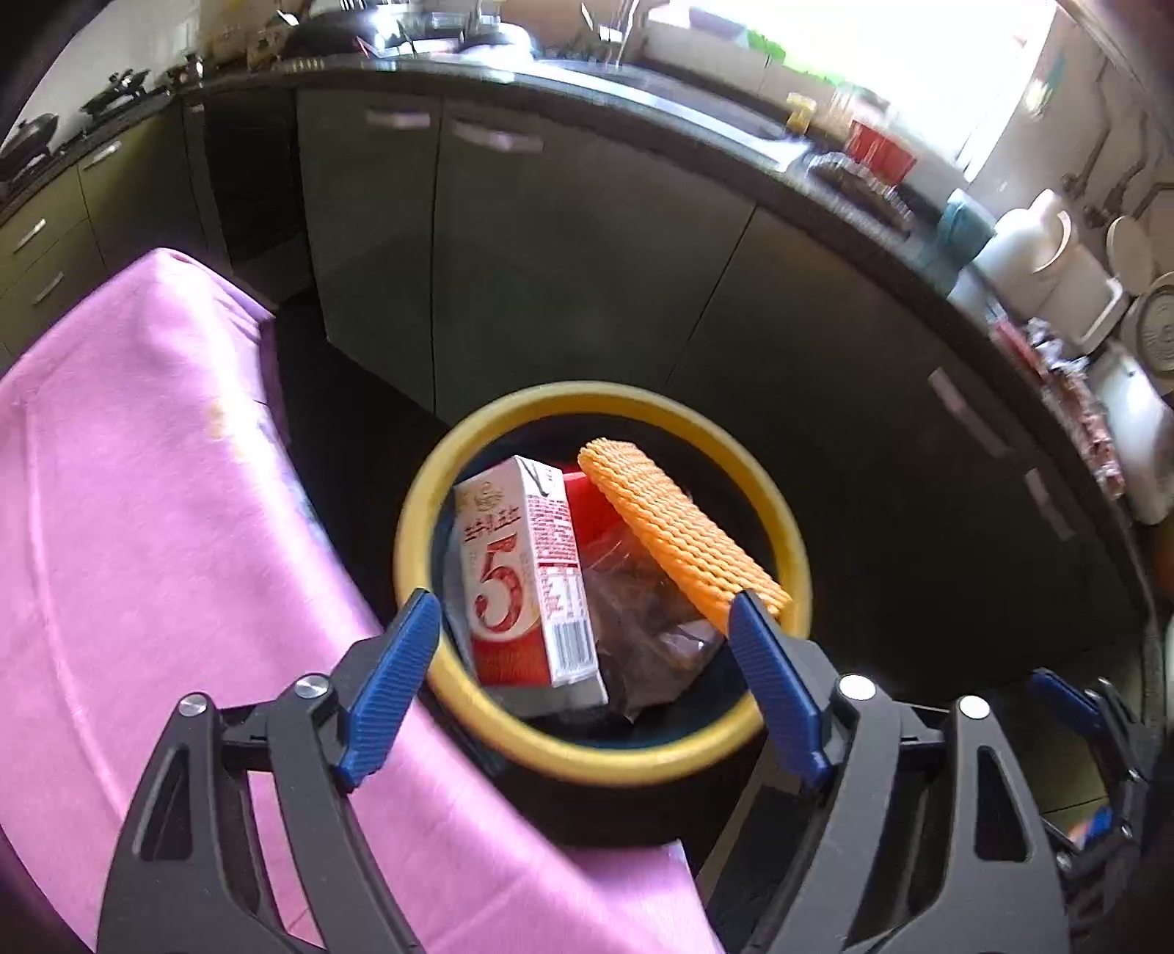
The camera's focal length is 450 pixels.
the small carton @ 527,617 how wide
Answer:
approximately 2.4 inches
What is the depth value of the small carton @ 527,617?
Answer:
approximately 7.9 inches
